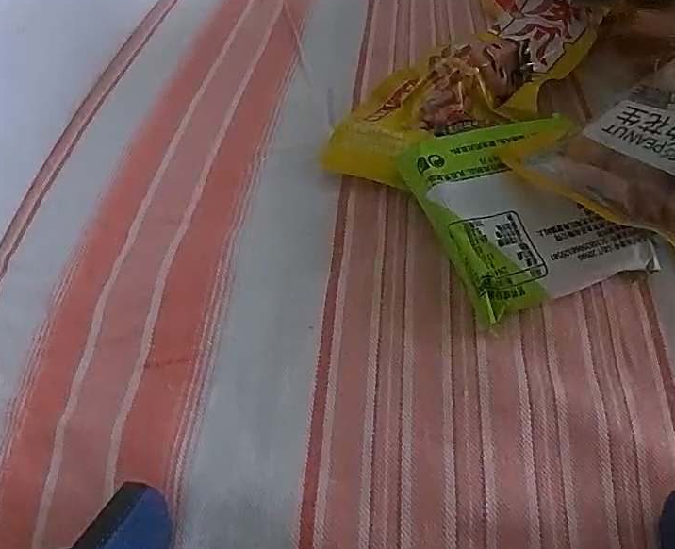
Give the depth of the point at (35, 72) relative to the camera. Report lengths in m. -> 0.188 metres.
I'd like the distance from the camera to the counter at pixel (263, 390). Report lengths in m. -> 0.129 metres.
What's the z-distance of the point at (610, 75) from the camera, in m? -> 0.197 metres.
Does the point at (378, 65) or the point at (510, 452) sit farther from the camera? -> The point at (378, 65).
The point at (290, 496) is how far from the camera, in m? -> 0.112 metres.
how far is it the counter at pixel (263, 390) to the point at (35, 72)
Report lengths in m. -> 0.154 metres.
